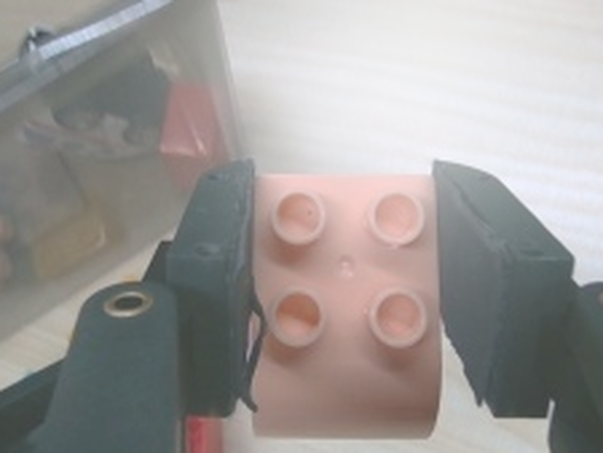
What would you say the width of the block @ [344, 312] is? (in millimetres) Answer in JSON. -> {"result_mm": 28}
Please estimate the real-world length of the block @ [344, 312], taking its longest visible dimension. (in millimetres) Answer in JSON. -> {"result_mm": 42}
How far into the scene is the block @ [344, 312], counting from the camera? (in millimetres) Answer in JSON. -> {"result_mm": 93}
